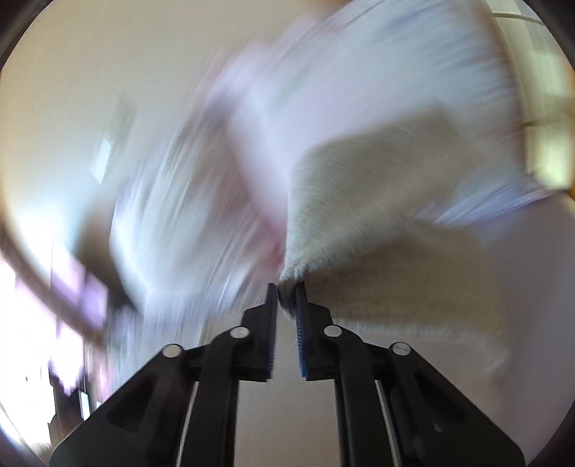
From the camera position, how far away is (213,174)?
334 millimetres

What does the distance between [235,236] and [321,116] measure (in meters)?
0.224

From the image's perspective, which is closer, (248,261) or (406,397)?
(406,397)

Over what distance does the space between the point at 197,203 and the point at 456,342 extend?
410mm

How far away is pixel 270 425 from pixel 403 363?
254 millimetres

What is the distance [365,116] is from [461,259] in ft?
0.673

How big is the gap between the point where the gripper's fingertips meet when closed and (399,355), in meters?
0.079

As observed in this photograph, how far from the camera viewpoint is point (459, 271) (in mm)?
195

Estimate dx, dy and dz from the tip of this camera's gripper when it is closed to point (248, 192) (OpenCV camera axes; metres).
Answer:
(-0.057, -0.102, 0.212)

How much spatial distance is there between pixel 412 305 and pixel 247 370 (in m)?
0.183

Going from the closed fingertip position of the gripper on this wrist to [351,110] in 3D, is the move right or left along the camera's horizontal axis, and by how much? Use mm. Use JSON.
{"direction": "right", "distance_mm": 80}

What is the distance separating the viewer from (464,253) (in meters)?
0.204

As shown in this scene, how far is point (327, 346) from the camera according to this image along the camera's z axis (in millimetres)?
74

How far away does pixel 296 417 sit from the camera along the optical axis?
0.656 ft

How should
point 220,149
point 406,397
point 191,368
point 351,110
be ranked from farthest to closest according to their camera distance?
point 220,149, point 351,110, point 191,368, point 406,397

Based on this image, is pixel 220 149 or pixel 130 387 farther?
pixel 220 149

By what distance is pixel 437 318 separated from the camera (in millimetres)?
176

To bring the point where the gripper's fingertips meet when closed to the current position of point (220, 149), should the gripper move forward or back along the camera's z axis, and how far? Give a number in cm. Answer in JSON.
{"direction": "forward", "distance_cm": 19.5}

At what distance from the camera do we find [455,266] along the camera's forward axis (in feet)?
0.655

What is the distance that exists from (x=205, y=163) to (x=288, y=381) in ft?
1.119

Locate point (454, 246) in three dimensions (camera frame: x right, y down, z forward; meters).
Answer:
(0.209, 0.014, 0.213)

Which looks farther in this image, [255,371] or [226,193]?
[226,193]

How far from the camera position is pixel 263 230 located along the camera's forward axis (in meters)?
0.351

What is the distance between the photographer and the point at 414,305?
18.5cm

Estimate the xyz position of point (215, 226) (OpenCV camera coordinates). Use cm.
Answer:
(-11.3, -1.3, 35.7)

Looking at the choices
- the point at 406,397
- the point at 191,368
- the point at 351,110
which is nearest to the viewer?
the point at 406,397

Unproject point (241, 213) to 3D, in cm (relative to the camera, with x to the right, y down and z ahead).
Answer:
(-6.7, -3.4, 34.8)
